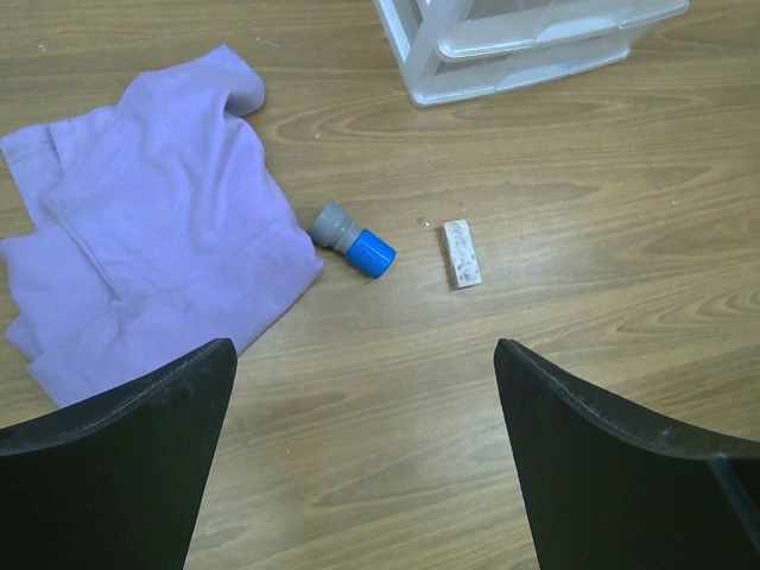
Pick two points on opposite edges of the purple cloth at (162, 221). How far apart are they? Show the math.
True span ≈ 18.0 cm
Opposite edges: (7, 273), (277, 184)
Apparent span = √((277 - 7)² + (273 - 184)²) = 284 px
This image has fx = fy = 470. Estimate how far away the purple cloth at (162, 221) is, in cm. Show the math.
Depth = focal length · true span / apparent span = 470 · 18.0 / 284 = 29.8 cm
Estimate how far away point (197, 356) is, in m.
0.125
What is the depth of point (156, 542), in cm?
9.9
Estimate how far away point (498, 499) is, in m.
0.366
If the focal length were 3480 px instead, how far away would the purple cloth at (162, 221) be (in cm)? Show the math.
Depth = focal length · true span / apparent span = 3480 · 18.0 / 284 = 220.6 cm
